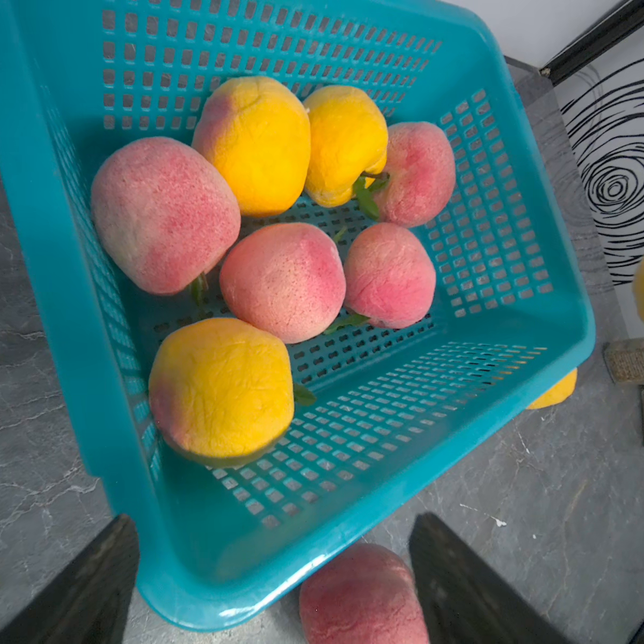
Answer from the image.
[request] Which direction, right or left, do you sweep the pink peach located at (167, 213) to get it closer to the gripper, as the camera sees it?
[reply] right
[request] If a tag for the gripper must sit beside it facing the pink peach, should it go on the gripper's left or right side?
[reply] left
